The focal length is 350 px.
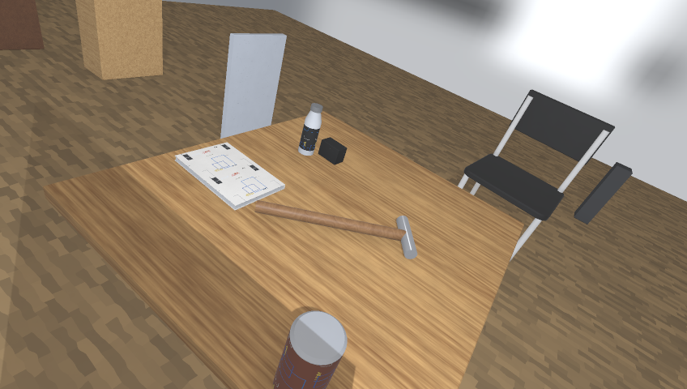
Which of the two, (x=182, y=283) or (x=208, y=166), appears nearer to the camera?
(x=182, y=283)

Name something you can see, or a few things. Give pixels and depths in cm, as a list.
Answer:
- bottle (310, 130): 90.6 cm
- can (311, 352): 37.2 cm
- hammer (345, 224): 72.5 cm
- box (332, 151): 93.7 cm

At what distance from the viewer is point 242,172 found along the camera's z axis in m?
0.785

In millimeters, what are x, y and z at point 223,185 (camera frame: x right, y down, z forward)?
(-249, -18, 727)

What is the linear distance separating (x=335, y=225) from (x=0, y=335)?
108.2 centimetres

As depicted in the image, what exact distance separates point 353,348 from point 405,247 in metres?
0.256

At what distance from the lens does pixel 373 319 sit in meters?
0.578

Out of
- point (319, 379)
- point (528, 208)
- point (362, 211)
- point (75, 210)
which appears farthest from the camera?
point (528, 208)

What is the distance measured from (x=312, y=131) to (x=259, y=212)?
0.299 m

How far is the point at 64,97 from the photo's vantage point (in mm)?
2100

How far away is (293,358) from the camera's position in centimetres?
37.9

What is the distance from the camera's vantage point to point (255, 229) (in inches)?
26.35

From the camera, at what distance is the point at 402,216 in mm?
796

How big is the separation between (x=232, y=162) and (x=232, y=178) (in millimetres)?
65

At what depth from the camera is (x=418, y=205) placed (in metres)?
0.904

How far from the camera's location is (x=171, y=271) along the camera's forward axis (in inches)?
21.44

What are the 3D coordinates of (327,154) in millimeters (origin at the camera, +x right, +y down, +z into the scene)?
(-43, -109, 952)
